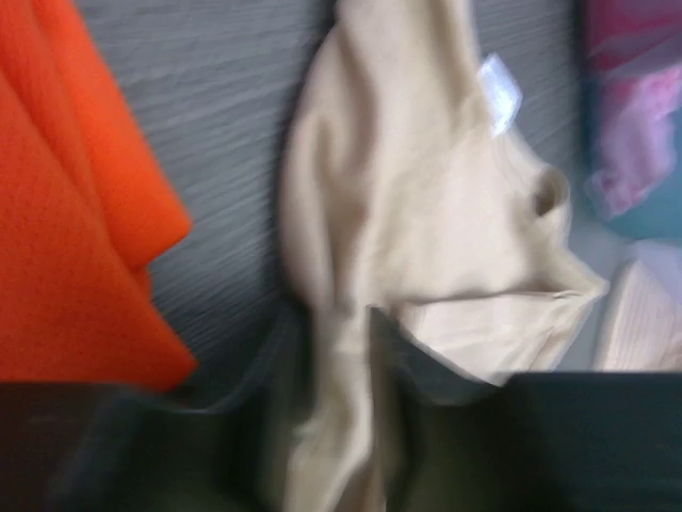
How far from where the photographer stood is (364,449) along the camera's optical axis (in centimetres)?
16.3

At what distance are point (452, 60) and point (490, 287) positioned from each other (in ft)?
0.432

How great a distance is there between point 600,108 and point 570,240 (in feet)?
0.342

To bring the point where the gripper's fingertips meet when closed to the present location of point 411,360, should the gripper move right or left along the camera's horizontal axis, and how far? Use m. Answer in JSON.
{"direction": "right", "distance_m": 0.018}

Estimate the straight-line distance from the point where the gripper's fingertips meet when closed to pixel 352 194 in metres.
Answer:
0.041

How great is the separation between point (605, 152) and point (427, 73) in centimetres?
23.4

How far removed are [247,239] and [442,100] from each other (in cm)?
11.0

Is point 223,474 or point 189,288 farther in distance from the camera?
point 189,288

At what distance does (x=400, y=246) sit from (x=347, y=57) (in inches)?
3.00

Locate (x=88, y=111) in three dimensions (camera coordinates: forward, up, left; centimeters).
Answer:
(8.8, 3.1, 5.4)

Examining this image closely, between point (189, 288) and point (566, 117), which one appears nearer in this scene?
point (189, 288)

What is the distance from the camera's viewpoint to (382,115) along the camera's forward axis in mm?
156

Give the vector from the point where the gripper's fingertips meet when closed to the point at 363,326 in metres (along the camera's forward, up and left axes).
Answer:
(0.003, -0.007, -0.011)

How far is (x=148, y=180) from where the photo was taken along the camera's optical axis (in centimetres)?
9.7

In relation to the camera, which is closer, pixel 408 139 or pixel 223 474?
pixel 223 474

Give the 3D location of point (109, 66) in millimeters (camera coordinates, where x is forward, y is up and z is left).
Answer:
(101, 47, 57)

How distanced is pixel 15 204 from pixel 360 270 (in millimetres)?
99

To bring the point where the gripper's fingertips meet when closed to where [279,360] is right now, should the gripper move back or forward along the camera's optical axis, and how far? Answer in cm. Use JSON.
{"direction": "back", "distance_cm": 6.0}

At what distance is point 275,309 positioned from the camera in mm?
129

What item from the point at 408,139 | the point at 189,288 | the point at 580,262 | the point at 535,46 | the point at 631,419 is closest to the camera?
the point at 631,419

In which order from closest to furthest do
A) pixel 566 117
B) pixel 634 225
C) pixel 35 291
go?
pixel 35 291
pixel 566 117
pixel 634 225

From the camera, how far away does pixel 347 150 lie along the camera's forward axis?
0.505 feet

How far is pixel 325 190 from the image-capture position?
0.494ft

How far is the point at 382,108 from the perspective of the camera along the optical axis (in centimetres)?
15.6

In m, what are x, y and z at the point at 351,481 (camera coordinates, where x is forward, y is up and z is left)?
(0.169, -0.091, -0.004)

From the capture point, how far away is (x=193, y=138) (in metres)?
0.119

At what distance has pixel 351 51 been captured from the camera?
0.150m
